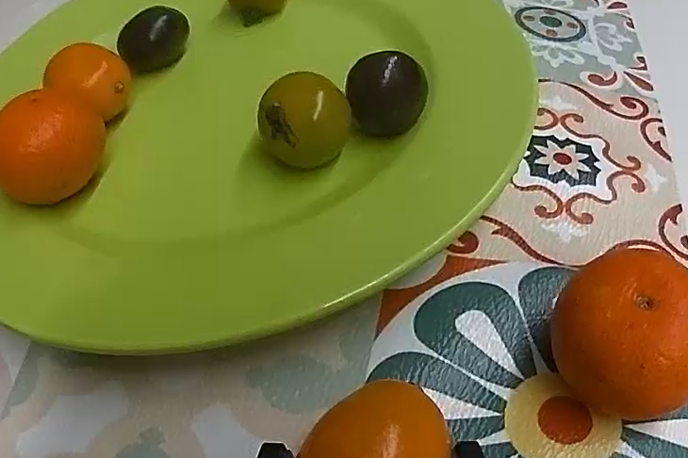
From the green fruit @ <301, 115> to the plate @ <196, 243> it is 0.046 meters.
Judging by eye, the plate is 0.159 meters from the camera.
The breadth of the green fruit @ <301, 115> is about 0.027 meters.
